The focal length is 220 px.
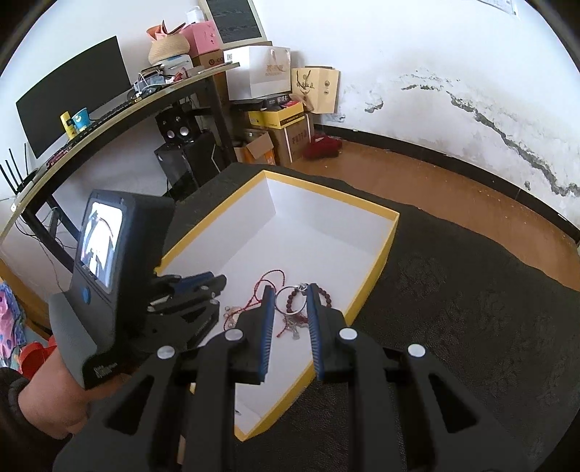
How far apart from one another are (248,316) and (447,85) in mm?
1511

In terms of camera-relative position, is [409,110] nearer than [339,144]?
Yes

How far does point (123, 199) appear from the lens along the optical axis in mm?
93

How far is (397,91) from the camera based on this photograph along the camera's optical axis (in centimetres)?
106.6

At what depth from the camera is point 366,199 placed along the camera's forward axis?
459 millimetres

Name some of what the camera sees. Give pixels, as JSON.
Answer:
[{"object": "silver ring", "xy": [289, 300]}]

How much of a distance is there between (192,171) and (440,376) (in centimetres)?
117.6

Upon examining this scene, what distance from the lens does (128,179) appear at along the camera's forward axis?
1039mm

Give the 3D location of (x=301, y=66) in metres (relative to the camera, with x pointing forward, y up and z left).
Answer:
(1.296, 1.278, -0.071)

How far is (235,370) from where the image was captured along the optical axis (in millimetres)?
63

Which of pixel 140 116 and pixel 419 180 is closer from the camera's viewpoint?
pixel 140 116

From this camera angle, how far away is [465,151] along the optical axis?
102.9cm

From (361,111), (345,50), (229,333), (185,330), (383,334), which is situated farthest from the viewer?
(361,111)

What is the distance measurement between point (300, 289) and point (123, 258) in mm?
276

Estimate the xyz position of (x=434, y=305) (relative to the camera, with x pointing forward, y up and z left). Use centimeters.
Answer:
(27.8, -10.2, -21.8)

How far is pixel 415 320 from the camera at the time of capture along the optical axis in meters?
0.270

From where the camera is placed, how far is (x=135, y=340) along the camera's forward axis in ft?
0.300

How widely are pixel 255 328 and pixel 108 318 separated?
0.079 meters
